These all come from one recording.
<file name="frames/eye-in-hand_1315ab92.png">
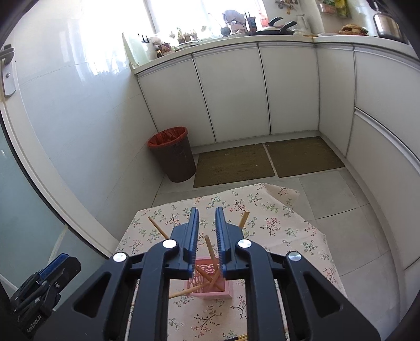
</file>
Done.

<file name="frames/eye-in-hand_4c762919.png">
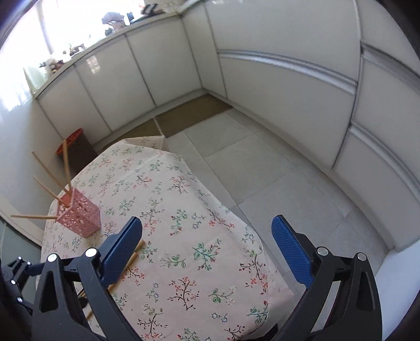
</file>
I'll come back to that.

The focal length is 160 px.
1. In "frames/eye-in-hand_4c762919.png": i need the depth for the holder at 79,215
26.0cm
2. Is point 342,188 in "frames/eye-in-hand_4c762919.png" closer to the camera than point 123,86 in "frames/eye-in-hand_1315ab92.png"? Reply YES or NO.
YES
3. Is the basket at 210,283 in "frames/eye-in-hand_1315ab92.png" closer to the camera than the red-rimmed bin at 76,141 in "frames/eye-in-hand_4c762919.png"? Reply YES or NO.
YES
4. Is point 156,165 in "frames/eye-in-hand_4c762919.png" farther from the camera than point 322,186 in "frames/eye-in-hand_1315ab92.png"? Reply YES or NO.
NO
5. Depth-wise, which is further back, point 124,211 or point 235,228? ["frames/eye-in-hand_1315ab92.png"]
point 124,211
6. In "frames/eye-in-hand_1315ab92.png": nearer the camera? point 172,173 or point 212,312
point 212,312
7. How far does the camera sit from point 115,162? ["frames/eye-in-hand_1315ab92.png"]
69.1cm
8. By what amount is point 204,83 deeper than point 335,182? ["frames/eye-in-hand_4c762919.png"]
63.7cm
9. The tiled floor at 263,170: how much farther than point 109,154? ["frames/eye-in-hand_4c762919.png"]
14.8cm
